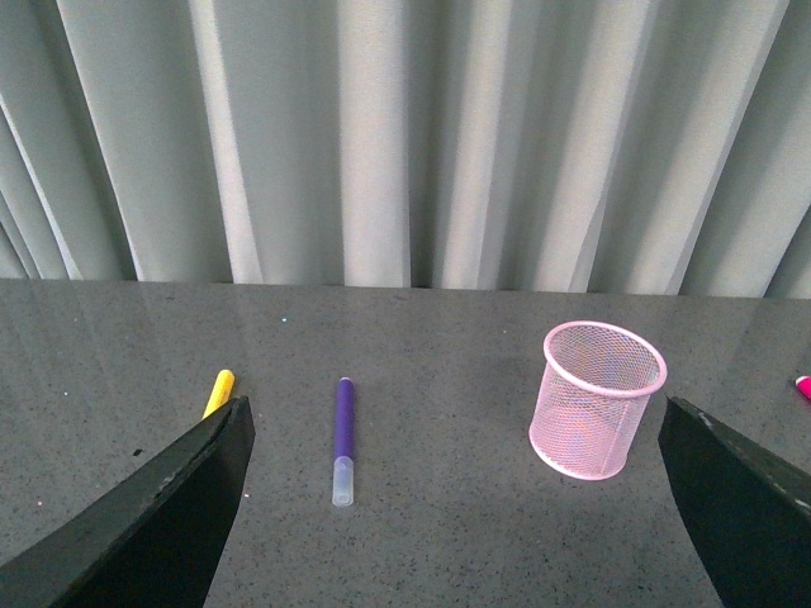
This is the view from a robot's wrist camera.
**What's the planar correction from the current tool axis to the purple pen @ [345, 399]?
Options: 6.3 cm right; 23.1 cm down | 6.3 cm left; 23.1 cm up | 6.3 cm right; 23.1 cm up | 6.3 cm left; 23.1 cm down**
6.3 cm left; 23.1 cm down

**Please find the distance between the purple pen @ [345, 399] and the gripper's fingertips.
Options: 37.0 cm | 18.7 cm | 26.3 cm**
37.0 cm

